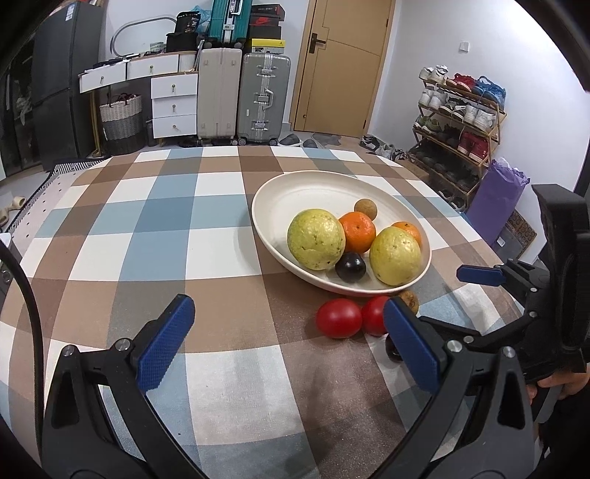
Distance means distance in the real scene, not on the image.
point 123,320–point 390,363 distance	206 mm
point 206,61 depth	1147 mm
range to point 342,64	1780 mm
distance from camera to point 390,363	137 mm
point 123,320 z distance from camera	129 mm
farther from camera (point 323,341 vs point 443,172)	Point 443,172
